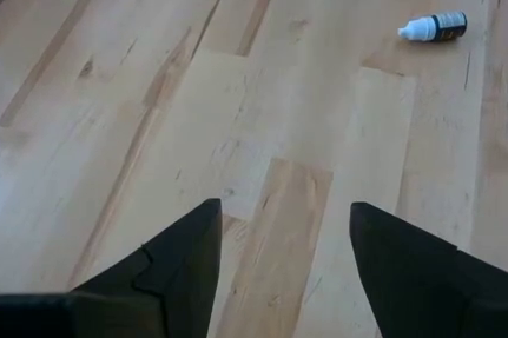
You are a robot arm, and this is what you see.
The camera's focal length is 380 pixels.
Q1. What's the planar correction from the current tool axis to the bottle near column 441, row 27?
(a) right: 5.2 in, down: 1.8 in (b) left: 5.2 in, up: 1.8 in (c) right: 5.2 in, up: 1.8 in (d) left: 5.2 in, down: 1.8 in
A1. (c) right: 5.2 in, up: 1.8 in

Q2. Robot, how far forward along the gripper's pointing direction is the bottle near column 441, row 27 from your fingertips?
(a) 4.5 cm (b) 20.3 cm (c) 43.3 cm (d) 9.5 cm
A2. (b) 20.3 cm

